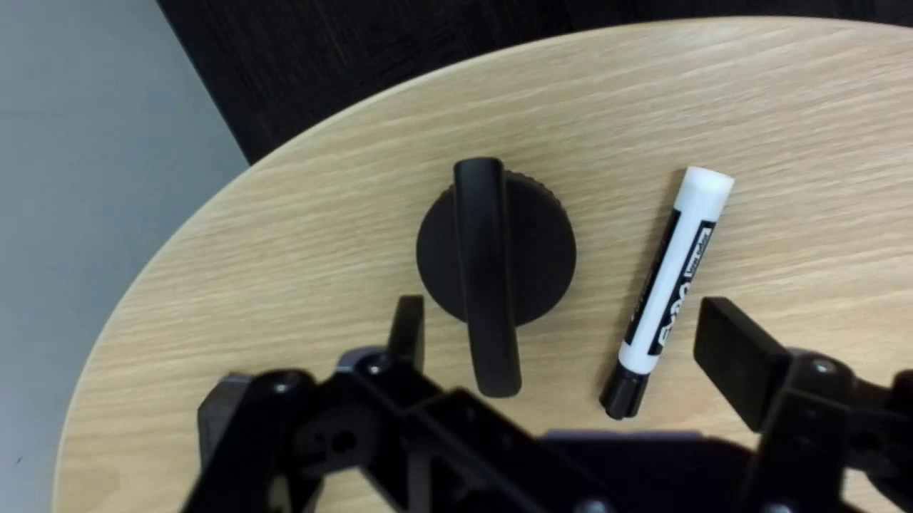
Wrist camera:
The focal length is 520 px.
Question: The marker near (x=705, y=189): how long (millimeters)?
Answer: Best guess, 118 mm.

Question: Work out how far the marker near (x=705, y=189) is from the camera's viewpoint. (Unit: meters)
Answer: It's 0.207 m away.

